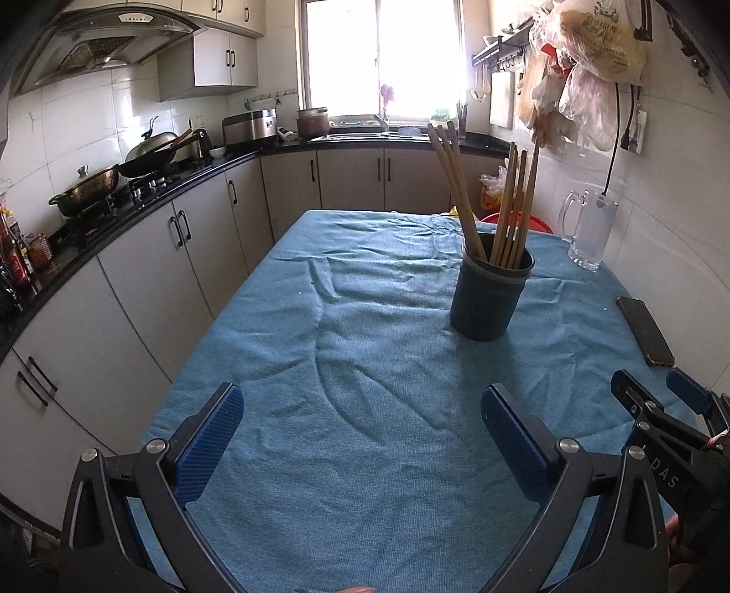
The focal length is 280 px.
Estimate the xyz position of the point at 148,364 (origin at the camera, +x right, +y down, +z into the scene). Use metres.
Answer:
(-0.770, 0.217, 0.771)

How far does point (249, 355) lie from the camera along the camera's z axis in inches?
11.42

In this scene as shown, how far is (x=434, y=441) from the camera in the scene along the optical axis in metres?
0.21

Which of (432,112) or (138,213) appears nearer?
(138,213)

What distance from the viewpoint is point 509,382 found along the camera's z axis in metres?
0.26

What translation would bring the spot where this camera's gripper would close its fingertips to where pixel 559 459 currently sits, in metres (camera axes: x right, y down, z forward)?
(0.057, 0.010, -0.073)

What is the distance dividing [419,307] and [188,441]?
1.027ft

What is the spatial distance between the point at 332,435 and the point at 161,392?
99.2cm

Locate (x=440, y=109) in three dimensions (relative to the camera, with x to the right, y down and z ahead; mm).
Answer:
(542, -1355, 1560)

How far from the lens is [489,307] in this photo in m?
0.27

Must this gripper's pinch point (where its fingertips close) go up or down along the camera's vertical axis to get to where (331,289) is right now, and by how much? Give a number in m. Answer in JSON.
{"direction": "up", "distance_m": 0.055}

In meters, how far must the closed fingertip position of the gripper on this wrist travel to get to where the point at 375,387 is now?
0.14

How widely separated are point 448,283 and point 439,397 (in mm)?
193

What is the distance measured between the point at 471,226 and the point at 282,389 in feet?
0.83

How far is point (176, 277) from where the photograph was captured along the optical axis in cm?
91.6

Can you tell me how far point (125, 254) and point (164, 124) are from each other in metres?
1.11

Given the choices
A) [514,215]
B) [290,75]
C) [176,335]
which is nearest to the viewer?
[514,215]

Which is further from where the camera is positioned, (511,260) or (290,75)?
(290,75)

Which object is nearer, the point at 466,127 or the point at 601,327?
the point at 601,327

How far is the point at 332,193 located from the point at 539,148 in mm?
1119

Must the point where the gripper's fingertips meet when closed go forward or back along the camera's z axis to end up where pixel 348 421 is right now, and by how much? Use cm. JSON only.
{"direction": "forward", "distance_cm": 10.2}

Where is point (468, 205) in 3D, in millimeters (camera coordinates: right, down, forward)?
(110, -102, 265)

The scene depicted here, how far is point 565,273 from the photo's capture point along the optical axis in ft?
1.37

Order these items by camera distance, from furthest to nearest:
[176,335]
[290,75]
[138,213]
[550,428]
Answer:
1. [290,75]
2. [176,335]
3. [138,213]
4. [550,428]

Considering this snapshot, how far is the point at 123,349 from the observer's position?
2.154ft

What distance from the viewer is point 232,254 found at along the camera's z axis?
1.31 metres

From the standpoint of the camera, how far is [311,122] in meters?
1.53
